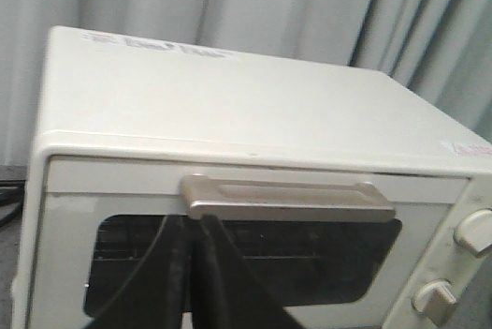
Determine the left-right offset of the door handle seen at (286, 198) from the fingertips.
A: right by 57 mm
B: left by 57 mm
A: right by 57 mm
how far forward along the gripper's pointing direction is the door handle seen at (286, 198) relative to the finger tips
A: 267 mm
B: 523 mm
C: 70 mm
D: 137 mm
D: 137 mm
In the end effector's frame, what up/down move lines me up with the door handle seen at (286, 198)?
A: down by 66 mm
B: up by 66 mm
A: down by 66 mm
